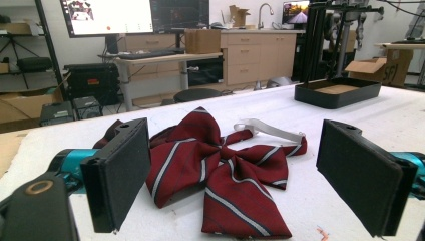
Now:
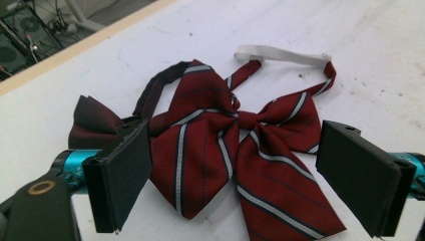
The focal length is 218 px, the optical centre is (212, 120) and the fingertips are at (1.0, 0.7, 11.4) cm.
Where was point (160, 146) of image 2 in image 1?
[156, 151]
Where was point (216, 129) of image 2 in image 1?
[202, 151]
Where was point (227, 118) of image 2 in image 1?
[212, 147]
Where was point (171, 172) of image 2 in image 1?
[158, 168]
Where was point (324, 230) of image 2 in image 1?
[271, 230]
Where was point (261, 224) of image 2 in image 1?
[216, 213]
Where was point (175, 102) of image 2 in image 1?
[177, 127]
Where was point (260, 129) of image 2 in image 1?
[236, 159]
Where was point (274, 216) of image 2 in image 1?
[228, 209]
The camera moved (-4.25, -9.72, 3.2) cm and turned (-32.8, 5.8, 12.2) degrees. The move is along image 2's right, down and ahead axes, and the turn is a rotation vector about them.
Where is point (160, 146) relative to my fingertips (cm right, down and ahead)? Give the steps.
In image 1: (156, 151)
Lens distortion: small
Without the rotation = (156, 151) rotated by (32.8, -5.8, -12.2) degrees = (121, 35)
Parallax in y = 35 - 146 = -111 px
Pixels from centre = 35 - 120 = -85 px
Depth = (focal length · move down - pixels from centre · move ahead) / parallax = (218 · (-9.72) - (-85) · 3.2) / (-111) = (-2118.96 - (-272)) / (-111) = -1846.96 / (-111) = 16.6 cm
Right of the camera = (x - centre x) · depth / focal length = (160 - 212) · 16.6 / 218 = -4.0 cm
Down from the camera = (y - centre y) · depth / focal length = (146 - 120) · 16.6 / 218 = 2.0 cm
From the fingertips = (right, down, depth) - fingertips = (-4.0, 2.0, 16.6) - (1.0, 0.7, 11.4) = (-5.0, 1.3, 5.2) cm
Is that point where the fingertips would close? no
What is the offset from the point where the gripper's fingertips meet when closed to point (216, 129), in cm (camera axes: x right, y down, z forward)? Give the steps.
In image 1: (202, 151)
Lens distortion: small
Without the rotation = (202, 151) rotated by (32.8, -5.8, -12.2) degrees = (170, 25)
Parallax in y = 25 - 129 = -104 px
Pixels from centre = 25 - 120 = -95 px
Depth = (focal length · move down - pixels from centre · move ahead) / parallax = (218 · (-9.72) - (-95) · 3.2) / (-104) = (-2118.96 - (-304)) / (-104) = -1814.96 / (-104) = 17.5 cm
Right of the camera = (x - centre x) · depth / focal length = (216 - 212) · 17.5 / 218 = 0.3 cm
Down from the camera = (y - centre y) · depth / focal length = (129 - 120) · 17.5 / 218 = 0.7 cm
From the fingertips = (right, down, depth) - fingertips = (0.3, 0.7, 17.5) - (1.0, 0.7, 11.4) = (-0.7, 0.0, 6.1) cm
Is that point where the fingertips would close? no
